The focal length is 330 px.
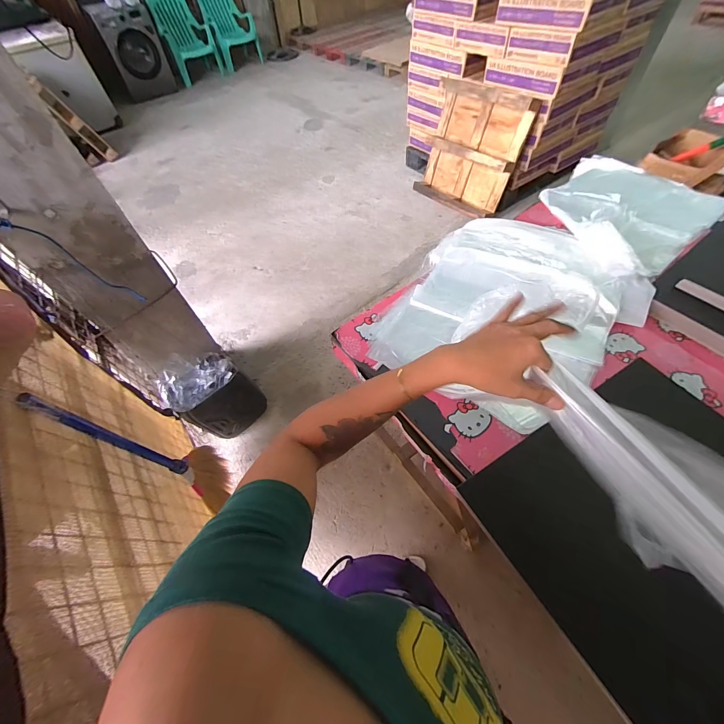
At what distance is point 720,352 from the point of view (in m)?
0.74

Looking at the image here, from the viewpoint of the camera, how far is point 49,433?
644 mm

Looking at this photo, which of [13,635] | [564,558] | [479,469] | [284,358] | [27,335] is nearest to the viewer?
[13,635]

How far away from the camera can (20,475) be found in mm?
510

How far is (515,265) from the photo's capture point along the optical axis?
34.05 inches

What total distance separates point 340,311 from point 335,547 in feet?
4.42

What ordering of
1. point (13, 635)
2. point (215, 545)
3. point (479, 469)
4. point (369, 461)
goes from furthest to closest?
point (369, 461), point (479, 469), point (13, 635), point (215, 545)

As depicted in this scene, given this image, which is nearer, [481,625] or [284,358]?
[481,625]

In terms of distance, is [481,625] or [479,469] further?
[481,625]

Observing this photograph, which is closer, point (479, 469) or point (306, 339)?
point (479, 469)

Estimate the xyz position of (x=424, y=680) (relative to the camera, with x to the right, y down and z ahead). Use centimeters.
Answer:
(4.4, 22.5, 23.1)

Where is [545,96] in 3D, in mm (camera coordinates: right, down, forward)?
(1158, -1672, 2058)

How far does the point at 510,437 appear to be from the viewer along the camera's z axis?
652 millimetres

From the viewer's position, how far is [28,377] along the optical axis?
0.71 meters

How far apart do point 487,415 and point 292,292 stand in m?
1.85

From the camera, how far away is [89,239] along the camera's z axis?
3.320 ft

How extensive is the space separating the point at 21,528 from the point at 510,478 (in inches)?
29.62

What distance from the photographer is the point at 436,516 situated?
4.612 ft

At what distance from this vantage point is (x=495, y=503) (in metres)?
0.58

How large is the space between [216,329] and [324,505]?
1341mm

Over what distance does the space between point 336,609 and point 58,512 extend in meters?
0.58

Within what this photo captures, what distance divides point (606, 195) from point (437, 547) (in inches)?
55.87

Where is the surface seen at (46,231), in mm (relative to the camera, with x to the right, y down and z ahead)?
(-894, -370, 925)
